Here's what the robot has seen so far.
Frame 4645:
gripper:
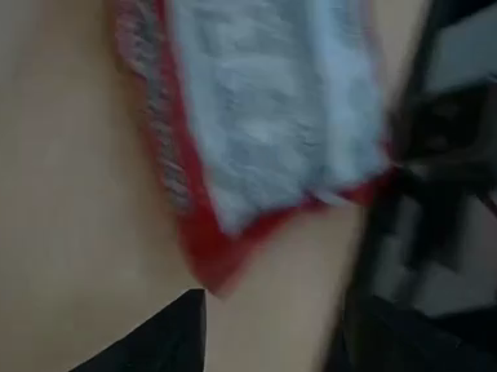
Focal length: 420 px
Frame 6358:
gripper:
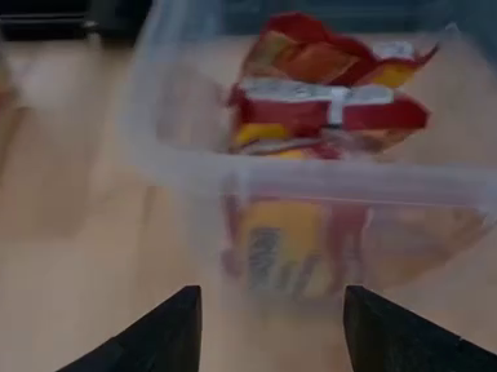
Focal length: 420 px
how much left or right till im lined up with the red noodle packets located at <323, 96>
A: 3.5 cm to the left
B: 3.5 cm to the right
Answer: B
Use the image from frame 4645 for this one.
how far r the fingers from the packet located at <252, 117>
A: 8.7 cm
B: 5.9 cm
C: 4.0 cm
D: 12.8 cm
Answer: B
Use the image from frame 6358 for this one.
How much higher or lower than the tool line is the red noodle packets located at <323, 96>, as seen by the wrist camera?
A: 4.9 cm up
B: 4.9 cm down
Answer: A
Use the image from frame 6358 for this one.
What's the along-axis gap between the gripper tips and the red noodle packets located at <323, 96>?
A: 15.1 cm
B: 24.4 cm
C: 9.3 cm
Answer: A
